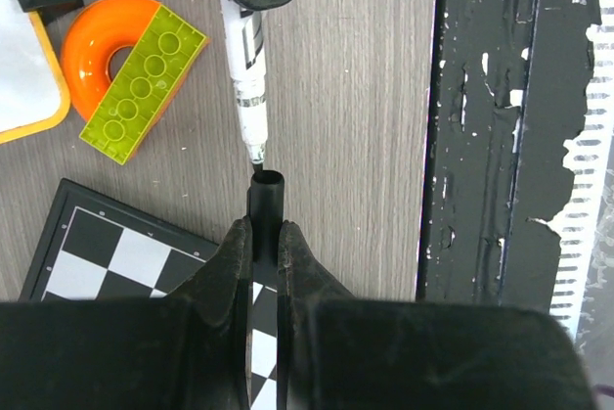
Q1. Reading across the image the way English is read, which one comes earlier, the white marker located at (x=243, y=21) or the green brick located at (x=145, y=84)?
A1. The green brick.

Q2. If the green brick located at (x=145, y=84) were turned to face the white marker located at (x=243, y=21), would it be facing to the right or left in the photo?
A2. Right.

Q3. If the two objects were slid sideways until they lined up along the camera's line of sight, which would be blocked from view, the white marker located at (x=243, y=21) or the green brick located at (x=145, y=84)?
A3. The green brick.

